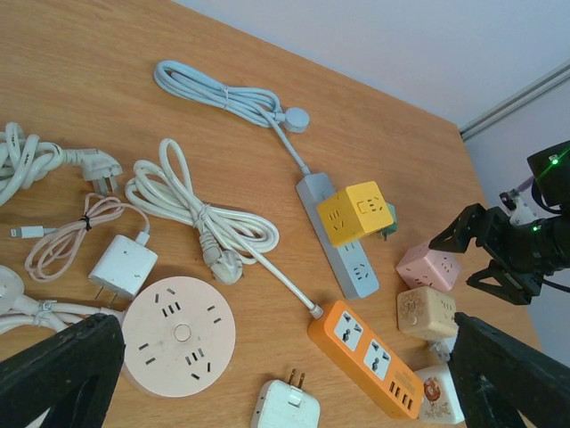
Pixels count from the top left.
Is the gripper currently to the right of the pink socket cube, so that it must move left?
No

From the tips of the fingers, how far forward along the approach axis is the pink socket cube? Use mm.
Ignoring sideways offset, the pink socket cube is ahead of the fingertips along the approach axis by 338mm.

